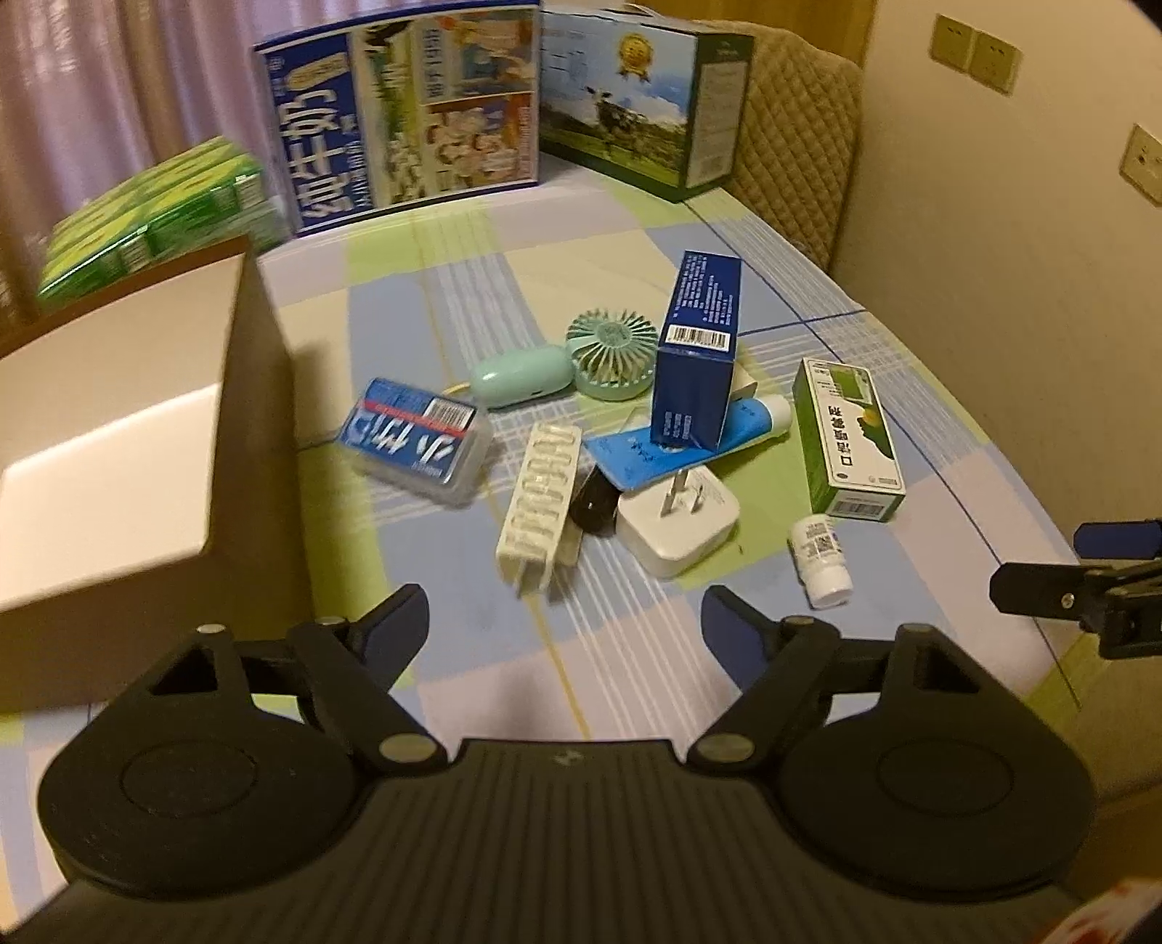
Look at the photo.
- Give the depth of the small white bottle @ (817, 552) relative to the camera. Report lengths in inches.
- About 10.6 in from the camera.
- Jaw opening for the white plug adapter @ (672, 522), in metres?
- I'd estimate 0.064 m.
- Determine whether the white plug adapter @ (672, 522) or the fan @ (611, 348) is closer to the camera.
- The closer one is the white plug adapter.
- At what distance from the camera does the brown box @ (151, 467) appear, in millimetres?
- Approximately 314 mm.
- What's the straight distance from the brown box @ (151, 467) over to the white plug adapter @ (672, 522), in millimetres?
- The distance is about 366 mm.
